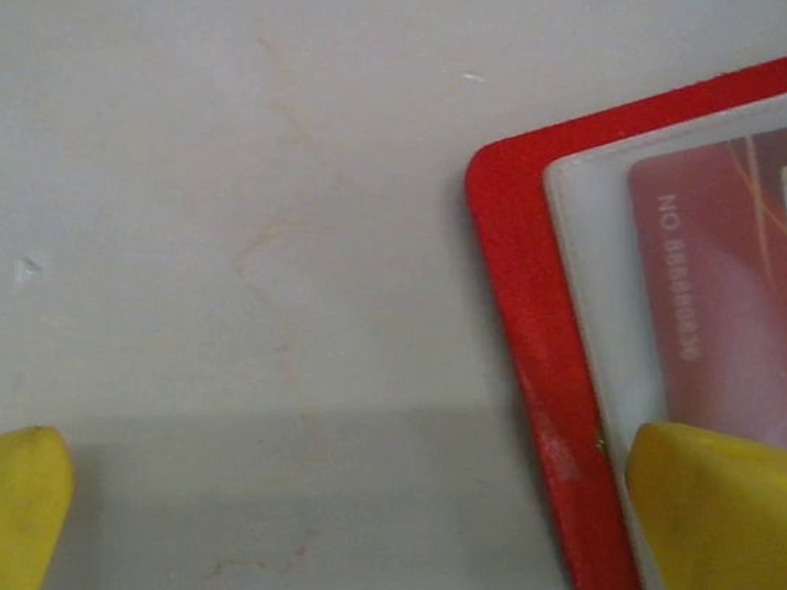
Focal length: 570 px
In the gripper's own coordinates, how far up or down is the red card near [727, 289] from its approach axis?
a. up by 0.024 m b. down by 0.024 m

a.

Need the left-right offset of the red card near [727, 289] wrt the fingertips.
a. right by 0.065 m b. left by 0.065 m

a.

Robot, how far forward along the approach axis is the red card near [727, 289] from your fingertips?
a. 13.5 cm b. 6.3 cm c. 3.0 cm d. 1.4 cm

d.

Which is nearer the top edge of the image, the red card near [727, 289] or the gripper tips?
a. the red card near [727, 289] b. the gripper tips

a.

